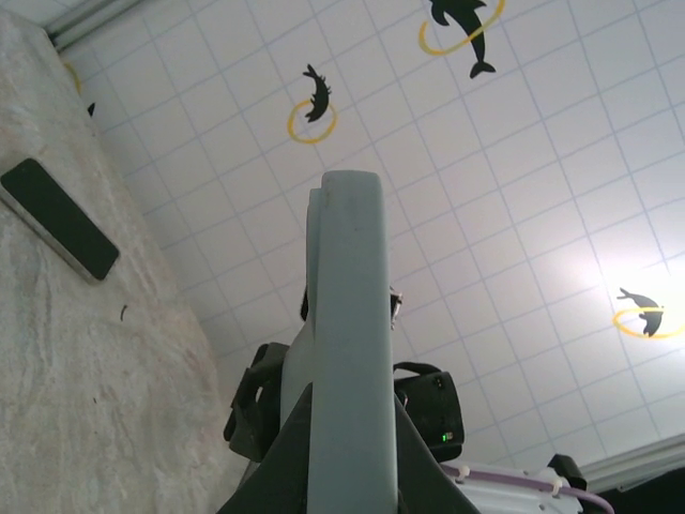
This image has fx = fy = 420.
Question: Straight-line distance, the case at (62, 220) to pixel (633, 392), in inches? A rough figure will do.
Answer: 35 in

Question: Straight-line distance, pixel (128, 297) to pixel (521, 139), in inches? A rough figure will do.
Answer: 24 in

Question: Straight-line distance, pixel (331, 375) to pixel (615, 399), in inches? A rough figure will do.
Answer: 33 in

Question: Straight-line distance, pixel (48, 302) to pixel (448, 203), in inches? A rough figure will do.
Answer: 22 in

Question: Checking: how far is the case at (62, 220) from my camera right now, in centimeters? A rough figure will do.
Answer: 47 cm

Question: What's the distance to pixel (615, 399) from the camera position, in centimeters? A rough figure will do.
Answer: 71 cm

